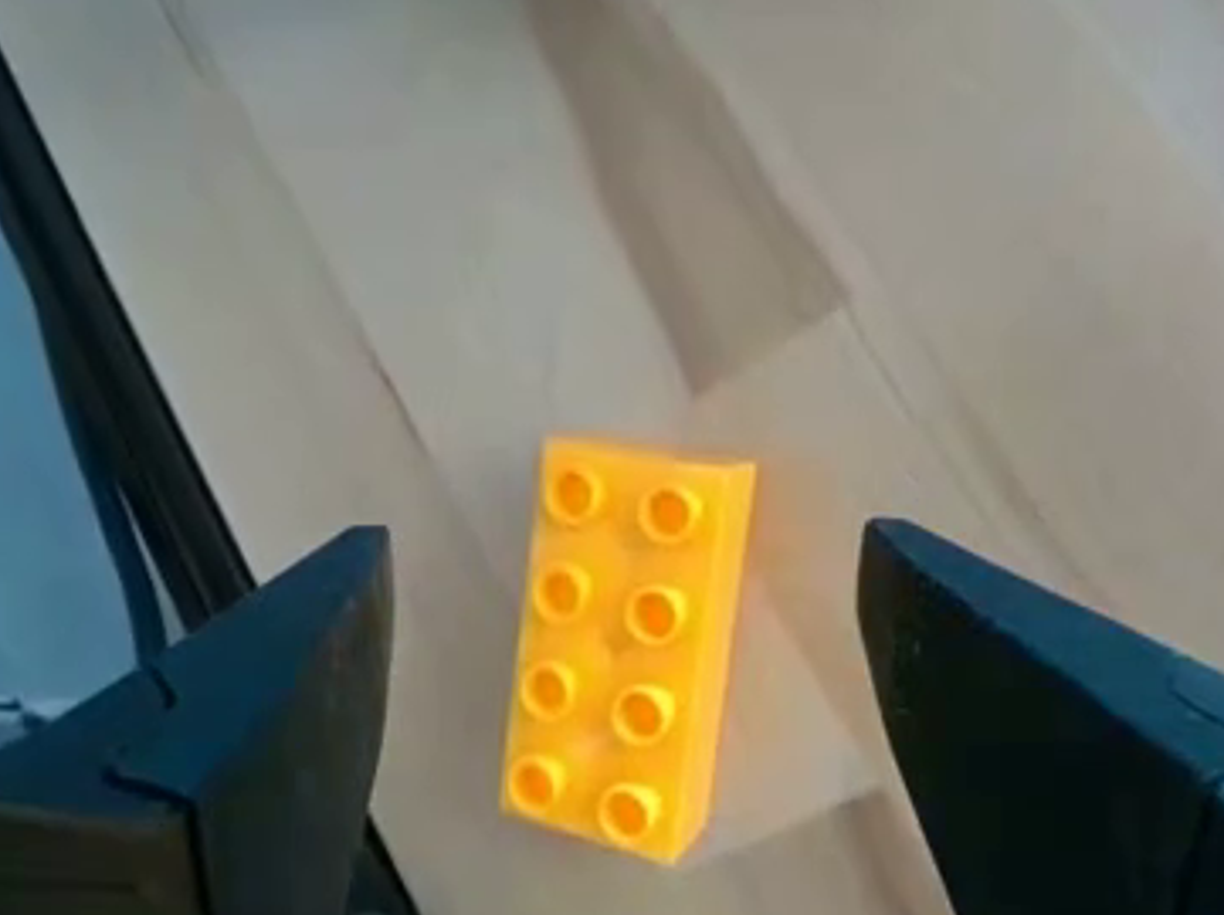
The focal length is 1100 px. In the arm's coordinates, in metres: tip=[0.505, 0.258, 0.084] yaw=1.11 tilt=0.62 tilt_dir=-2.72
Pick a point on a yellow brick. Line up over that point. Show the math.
Yellow brick: at (642, 513)
Spot straight below the gripper: (830, 499)
Error right in the picture ≈ -0.024 m
Error up in the picture ≈ -0.002 m
Picture right, in the arm's axes = (cos(yaw), sin(yaw)) = (cos(1.11), sin(1.11)) = (0.445, 0.896)
Picture up, in the arm's axes = (-sin(yaw), cos(yaw)) = (-0.896, 0.445)
Move = error right * picture right + error up * picture up = -0.024 * (0.445, 0.896) + (-0.002) * (-0.896, 0.445) = (-0.009, -0.022) m
Target = tip + move = (0.505, 0.258) + (-0.009, -0.022) = (0.496, 0.236) m
Length of the move = sqrt((-0.009)^2 + (-0.022)^2) = 0.024 m
Lined up already (within 0.02 m)? 0.024 >= 0.02, so no
